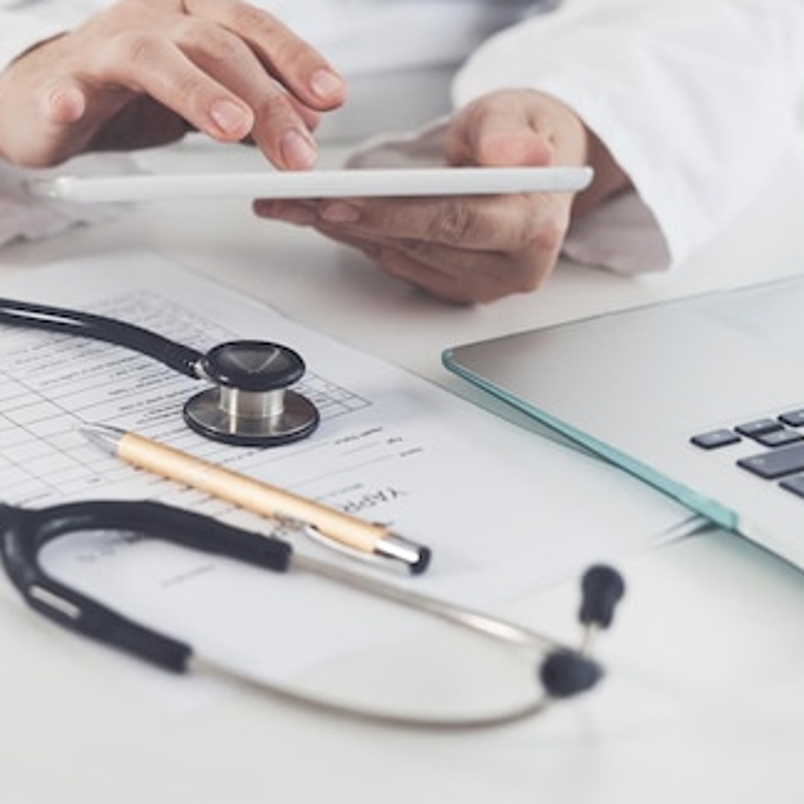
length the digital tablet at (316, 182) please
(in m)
Approximately 0.214 metres.
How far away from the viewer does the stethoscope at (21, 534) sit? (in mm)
Approximately 826 millimetres.
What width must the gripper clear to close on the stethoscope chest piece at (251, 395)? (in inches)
Approximately 1.8 inches.
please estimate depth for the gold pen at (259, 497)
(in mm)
Approximately 857 millimetres.
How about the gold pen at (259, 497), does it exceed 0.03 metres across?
No.
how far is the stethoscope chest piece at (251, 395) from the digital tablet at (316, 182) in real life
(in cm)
Approximately 8.8 centimetres.
